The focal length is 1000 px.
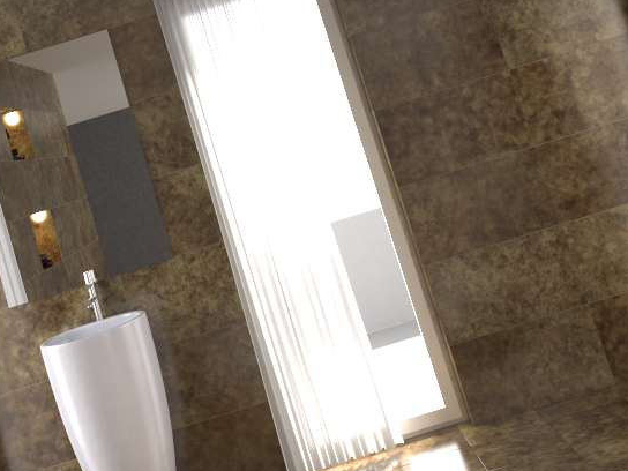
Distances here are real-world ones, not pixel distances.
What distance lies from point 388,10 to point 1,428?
2.53 m

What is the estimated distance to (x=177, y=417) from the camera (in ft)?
15.1

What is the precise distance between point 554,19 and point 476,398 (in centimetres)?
171

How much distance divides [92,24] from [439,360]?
7.13 ft

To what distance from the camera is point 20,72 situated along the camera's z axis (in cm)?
442

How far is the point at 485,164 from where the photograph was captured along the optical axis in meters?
4.57

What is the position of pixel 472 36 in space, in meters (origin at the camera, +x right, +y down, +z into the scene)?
(0.72, -0.90, 4.51)

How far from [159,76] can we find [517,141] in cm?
163

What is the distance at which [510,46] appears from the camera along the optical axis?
14.8ft

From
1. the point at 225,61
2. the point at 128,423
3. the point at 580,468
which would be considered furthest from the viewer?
the point at 225,61

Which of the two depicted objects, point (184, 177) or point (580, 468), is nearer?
point (580, 468)

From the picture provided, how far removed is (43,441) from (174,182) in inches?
49.7

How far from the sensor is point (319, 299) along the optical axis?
454cm

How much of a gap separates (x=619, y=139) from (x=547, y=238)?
55cm

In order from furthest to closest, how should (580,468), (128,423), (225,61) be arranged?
(225,61) > (128,423) > (580,468)

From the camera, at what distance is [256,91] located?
4455 mm

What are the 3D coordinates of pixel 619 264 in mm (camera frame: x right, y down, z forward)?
(1331, 108, 4631)

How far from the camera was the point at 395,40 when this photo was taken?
4.49 metres

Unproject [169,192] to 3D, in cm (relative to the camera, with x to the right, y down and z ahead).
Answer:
(-65, -19, 451)

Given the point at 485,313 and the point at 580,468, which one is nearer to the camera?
the point at 580,468

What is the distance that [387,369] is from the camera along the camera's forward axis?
20.1 feet

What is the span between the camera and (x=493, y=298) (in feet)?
15.2

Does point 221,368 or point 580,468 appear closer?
point 580,468
